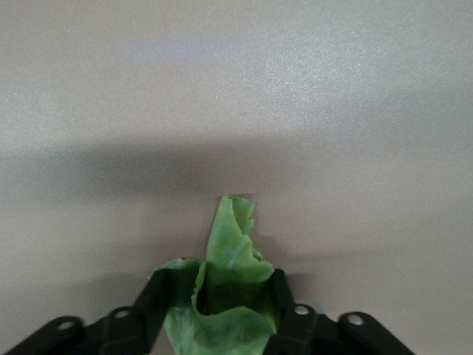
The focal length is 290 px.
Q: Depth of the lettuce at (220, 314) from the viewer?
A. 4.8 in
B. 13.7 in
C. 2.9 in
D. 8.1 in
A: A
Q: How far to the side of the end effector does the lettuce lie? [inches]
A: 0.1 in right.
